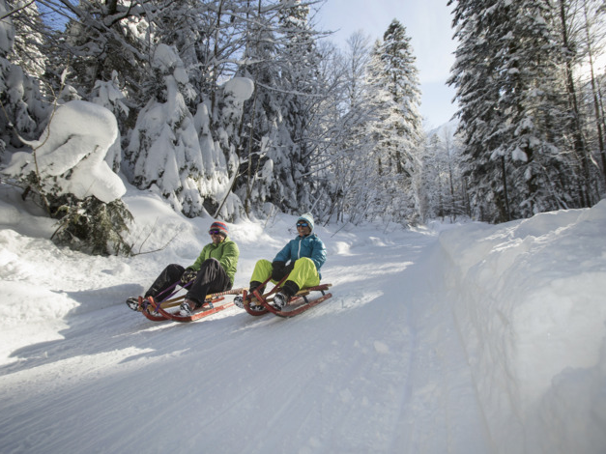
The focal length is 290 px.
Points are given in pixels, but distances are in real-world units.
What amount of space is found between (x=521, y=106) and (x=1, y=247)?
589 inches

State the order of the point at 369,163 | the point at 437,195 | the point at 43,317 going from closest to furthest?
the point at 43,317, the point at 369,163, the point at 437,195

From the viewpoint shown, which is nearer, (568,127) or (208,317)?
(208,317)

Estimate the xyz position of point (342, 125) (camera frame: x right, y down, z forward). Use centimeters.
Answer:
(202, -524, 1487)

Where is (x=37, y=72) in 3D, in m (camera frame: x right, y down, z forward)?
(-9.36, -5.42, 10.00)

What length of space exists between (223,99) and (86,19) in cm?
406

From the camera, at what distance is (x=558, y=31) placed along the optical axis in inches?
465

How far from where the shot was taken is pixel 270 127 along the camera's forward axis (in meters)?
13.1

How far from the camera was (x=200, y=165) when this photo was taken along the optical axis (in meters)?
8.52

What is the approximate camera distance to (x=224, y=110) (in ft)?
33.5

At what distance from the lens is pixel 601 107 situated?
15750 millimetres

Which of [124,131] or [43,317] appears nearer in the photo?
[43,317]

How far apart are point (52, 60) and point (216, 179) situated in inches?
254

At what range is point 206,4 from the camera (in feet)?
27.7

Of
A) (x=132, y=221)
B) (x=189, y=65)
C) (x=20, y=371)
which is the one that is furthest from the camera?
(x=189, y=65)

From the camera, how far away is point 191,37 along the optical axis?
974 cm

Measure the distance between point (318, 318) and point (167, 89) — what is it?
810cm

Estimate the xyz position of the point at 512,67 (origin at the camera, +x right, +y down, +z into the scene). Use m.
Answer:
(7.76, -5.93, 10.82)

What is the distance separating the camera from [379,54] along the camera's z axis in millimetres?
20954

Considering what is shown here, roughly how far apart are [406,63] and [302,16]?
11.7 metres

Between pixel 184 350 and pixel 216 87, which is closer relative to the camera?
pixel 184 350

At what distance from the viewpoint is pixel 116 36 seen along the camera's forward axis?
26.3 feet

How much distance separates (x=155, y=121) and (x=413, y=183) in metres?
20.8
